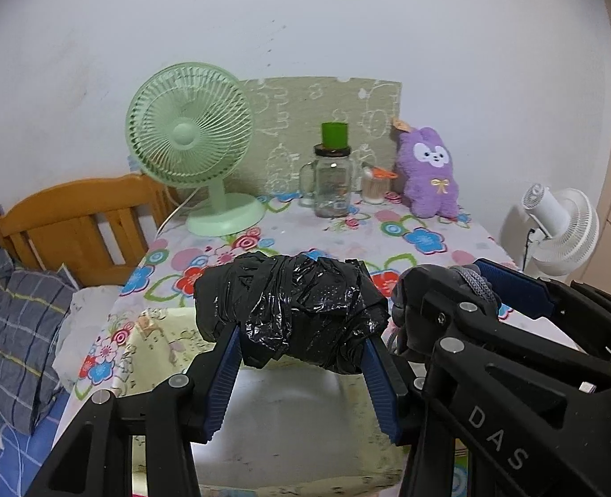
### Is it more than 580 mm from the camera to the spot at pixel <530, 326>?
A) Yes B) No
B

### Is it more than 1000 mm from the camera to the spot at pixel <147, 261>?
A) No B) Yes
A

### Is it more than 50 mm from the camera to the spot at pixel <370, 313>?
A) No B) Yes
B

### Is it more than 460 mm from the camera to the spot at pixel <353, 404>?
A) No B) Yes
A

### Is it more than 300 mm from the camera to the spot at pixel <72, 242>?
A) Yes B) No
A

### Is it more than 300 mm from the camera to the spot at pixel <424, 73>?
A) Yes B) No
A

